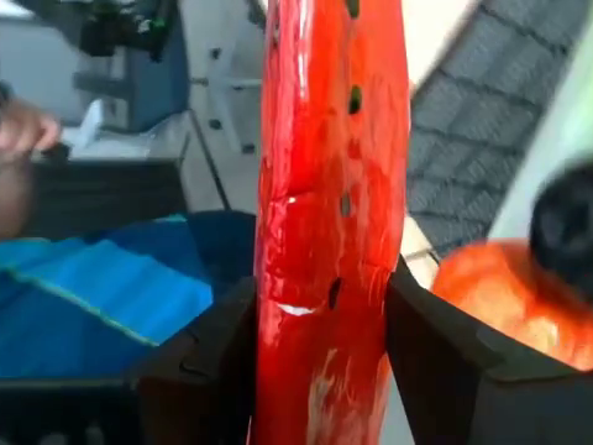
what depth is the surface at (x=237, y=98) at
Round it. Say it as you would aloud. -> two hundred five centimetres
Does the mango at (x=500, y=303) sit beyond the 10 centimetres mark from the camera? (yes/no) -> yes
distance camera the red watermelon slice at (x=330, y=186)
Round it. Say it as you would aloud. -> eight centimetres
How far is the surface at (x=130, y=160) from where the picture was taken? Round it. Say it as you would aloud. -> two hundred fifty-seven centimetres
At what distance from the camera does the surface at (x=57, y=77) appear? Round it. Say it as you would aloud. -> one hundred seventy centimetres
